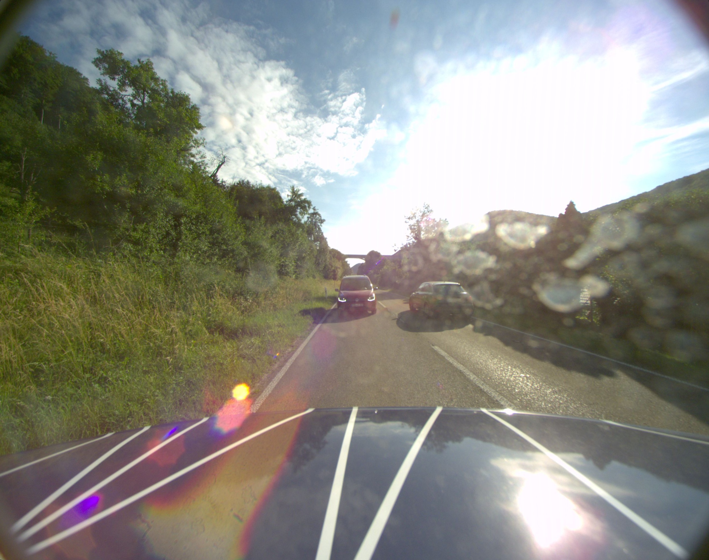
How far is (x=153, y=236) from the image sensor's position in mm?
7941

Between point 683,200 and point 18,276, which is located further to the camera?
point 683,200

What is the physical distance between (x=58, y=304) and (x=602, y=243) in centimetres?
1317

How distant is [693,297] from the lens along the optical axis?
659 centimetres

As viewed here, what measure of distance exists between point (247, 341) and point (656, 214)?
11.7 m

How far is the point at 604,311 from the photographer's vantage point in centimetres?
869

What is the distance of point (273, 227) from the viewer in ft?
67.4

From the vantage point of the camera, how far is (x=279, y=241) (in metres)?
21.9

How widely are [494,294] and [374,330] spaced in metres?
10.2

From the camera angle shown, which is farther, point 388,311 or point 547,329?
point 388,311

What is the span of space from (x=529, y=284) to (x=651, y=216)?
5618mm

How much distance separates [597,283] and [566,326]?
7.62 ft

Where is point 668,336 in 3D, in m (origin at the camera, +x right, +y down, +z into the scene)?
(8.74, 1.50, 6.97)

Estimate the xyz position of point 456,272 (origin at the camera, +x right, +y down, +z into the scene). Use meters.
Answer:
(8.36, -0.83, 20.73)

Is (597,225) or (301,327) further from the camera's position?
(597,225)

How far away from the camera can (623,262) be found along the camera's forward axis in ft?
24.9

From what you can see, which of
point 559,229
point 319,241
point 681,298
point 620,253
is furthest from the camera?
point 319,241

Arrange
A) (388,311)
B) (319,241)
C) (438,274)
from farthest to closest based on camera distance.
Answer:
(319,241)
(438,274)
(388,311)

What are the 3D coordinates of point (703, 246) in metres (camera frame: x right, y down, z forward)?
(8.04, -0.83, 5.75)

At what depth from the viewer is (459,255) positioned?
20.6m

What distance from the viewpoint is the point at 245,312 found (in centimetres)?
835

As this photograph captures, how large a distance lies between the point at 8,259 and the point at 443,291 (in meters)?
10.2

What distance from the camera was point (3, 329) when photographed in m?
3.22
